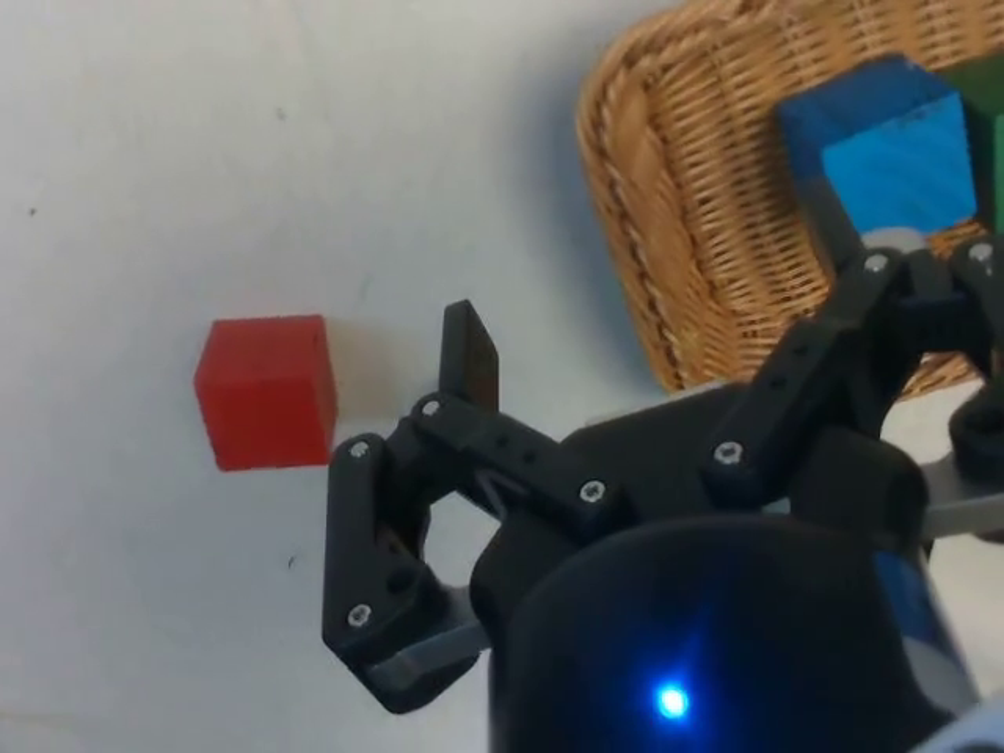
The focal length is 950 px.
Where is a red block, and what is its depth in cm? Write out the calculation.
Pixel: (262, 377)
Edges: (261, 319), (270, 467)
Size in the image = √((270 - 261)² + (467 - 319)²) = 148 px
Real size ≈ 6.6 cm
Distance = focal length · real size / size in the image = 950 · 6.6 / 148 = 42.4 cm
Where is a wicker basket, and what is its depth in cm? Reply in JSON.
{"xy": [681, 148], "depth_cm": 38.1}
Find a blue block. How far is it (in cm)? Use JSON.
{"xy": [880, 132], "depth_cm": 32.8}
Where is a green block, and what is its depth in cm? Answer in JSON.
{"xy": [978, 79], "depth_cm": 35.2}
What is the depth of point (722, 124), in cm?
37.6
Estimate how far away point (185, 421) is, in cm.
46.3
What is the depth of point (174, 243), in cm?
40.9
